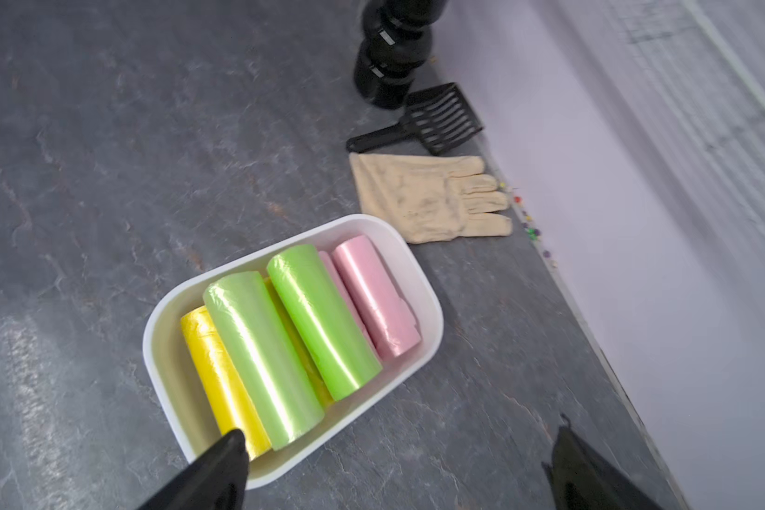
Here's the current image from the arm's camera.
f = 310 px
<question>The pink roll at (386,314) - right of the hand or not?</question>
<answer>no</answer>
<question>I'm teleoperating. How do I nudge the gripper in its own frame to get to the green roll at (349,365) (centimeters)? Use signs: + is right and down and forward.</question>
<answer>(-4.0, 9.4, 14.0)</answer>
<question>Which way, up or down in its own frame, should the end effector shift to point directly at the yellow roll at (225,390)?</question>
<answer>down</answer>
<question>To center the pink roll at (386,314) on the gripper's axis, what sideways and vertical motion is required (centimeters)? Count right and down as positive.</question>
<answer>(-1.1, 9.8)</answer>
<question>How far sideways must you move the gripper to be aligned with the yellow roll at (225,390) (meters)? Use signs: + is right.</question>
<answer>-0.138</answer>
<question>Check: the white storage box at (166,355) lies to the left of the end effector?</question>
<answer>yes</answer>
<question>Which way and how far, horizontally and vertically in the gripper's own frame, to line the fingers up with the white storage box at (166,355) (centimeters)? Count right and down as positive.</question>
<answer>(-18.2, 7.7)</answer>
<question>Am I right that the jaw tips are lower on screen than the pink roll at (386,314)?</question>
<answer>yes</answer>
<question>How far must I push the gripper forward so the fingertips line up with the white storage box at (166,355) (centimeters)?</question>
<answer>12.9</answer>
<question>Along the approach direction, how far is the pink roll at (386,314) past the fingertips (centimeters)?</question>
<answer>21.6</answer>
